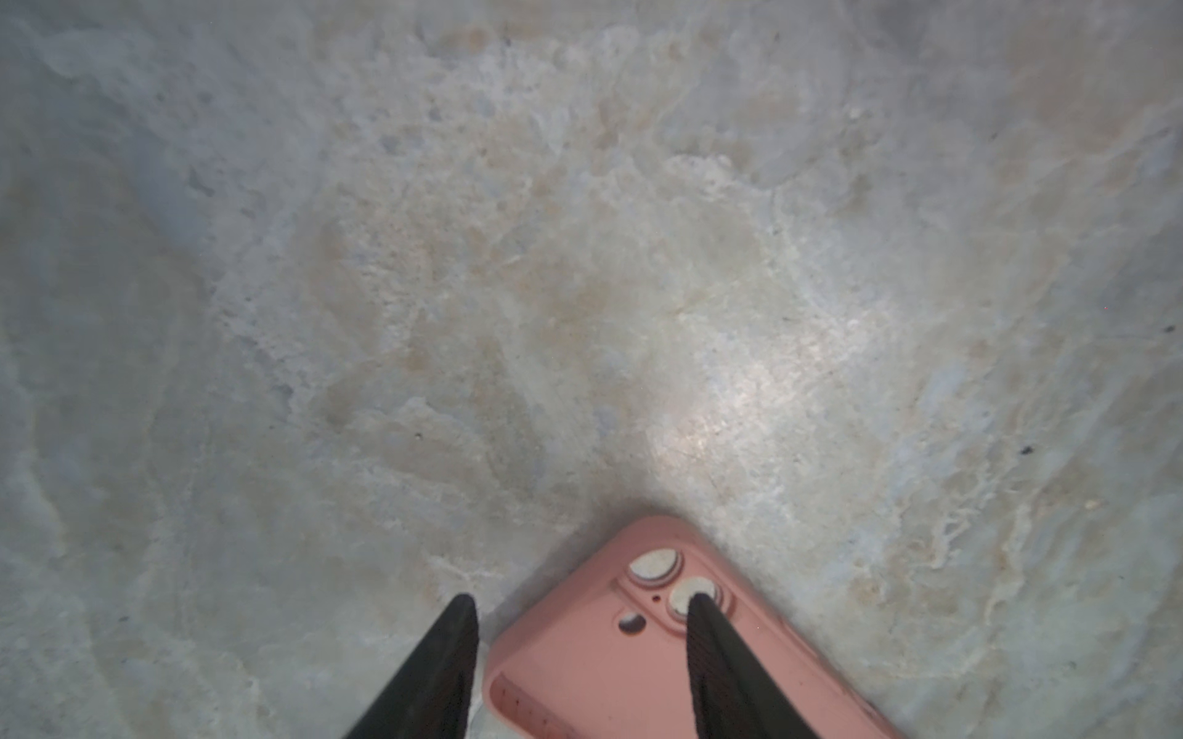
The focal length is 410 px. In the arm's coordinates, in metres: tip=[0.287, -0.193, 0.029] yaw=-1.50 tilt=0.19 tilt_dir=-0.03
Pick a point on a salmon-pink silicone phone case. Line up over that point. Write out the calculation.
Salmon-pink silicone phone case: pixel (585, 668)
Where the gripper would land: (575, 558)
Error right in the picture ≈ 0.004 m
Error up in the picture ≈ -0.034 m
Picture right, in the arm's axes = (cos(yaw), sin(yaw)) = (cos(-1.50), sin(-1.50)) = (0.071, -0.997)
Picture up, in the arm's axes = (-sin(yaw), cos(yaw)) = (0.997, 0.071)
Move = error right × picture right + error up × picture up = 0.004 × (0.071, -0.997) + (-0.034) × (0.997, 0.071) = (-0.034, -0.006) m
Target = tip + move = (0.287, -0.193) + (-0.034, -0.006) = (0.253, -0.199) m
Length of the move = √((-0.034)² + (-0.006)²) = 0.035 m
Lined up before the move (within 0.02 m)? 0.035 ≥ 0.02, so no
